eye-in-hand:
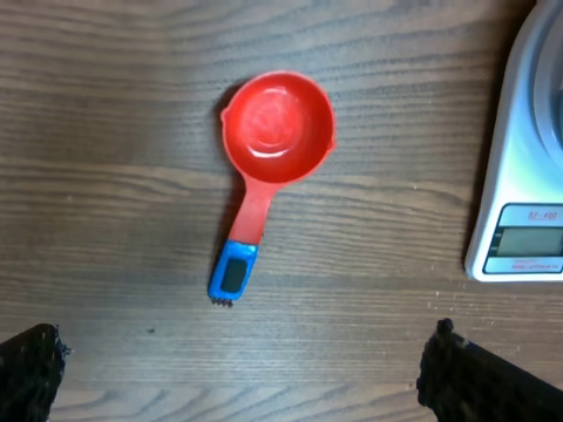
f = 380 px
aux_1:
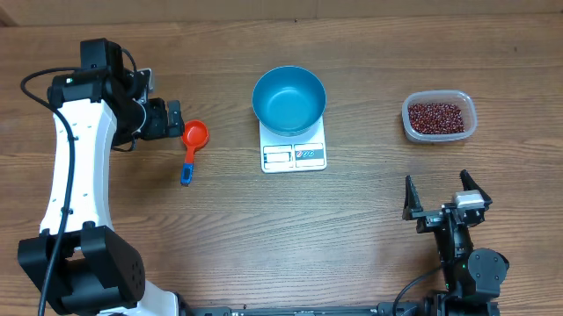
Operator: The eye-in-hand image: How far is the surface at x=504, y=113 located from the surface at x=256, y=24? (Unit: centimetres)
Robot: 17.2 centimetres.
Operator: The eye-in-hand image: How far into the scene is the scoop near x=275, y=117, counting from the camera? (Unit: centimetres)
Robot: 23.6 centimetres.
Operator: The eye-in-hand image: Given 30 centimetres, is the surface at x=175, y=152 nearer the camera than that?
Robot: Yes.
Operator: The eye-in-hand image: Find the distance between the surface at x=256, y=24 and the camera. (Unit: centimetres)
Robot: 23.0 centimetres.
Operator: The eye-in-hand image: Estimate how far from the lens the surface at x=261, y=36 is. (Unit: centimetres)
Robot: 23.2 centimetres.
